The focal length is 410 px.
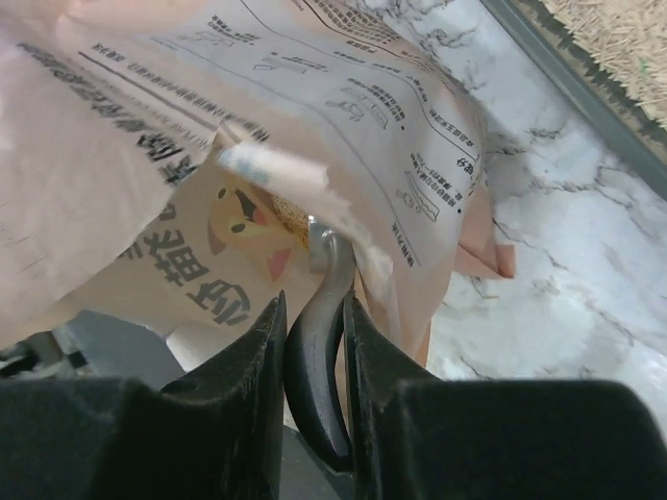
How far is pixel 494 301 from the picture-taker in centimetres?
27.7

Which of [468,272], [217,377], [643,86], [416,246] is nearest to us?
[217,377]

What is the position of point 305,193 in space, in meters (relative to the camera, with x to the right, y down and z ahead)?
(-0.011, -0.020, 0.142)

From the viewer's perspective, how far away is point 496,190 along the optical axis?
25.8cm

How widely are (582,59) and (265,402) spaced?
0.227 m

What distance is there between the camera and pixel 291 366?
0.399 feet

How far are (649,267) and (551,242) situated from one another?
5.0 cm

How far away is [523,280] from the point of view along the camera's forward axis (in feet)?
0.861

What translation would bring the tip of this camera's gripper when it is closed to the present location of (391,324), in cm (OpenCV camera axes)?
(2.7, 0.8, 0.9)

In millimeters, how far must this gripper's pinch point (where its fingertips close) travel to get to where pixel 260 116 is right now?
74

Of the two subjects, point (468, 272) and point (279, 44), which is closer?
point (279, 44)

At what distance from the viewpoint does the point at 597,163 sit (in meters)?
0.224

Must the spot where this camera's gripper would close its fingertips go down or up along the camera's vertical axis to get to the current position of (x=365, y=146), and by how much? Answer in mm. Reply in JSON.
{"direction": "up", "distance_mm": 62}

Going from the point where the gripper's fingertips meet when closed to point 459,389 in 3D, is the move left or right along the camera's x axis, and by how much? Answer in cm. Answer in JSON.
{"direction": "right", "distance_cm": 1.6}

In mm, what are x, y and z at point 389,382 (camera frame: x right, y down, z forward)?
(10, 24, 75)

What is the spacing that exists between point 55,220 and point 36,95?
53mm

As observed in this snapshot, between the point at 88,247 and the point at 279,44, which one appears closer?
the point at 88,247

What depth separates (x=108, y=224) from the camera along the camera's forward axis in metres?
0.114

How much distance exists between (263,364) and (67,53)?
0.159 metres

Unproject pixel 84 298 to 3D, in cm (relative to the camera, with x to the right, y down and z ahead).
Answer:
(-8.2, 1.5, 13.2)

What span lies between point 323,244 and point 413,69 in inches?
4.00

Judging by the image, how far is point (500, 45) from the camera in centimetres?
23.6

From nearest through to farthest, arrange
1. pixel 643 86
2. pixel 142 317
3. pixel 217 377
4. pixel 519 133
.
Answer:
pixel 217 377
pixel 142 317
pixel 643 86
pixel 519 133

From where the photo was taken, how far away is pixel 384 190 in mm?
164

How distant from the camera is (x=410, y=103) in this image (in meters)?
0.186

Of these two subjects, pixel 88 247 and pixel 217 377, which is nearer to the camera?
pixel 217 377

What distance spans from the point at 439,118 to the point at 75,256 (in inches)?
6.27
